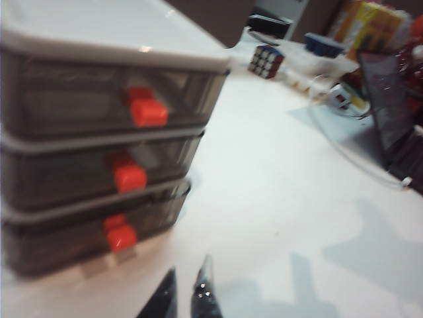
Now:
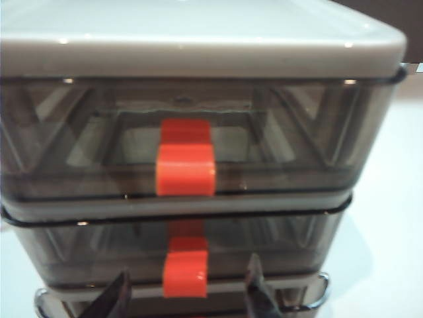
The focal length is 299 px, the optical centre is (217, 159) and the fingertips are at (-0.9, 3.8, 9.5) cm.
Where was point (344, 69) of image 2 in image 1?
[206, 67]
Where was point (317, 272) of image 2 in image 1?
[184, 176]
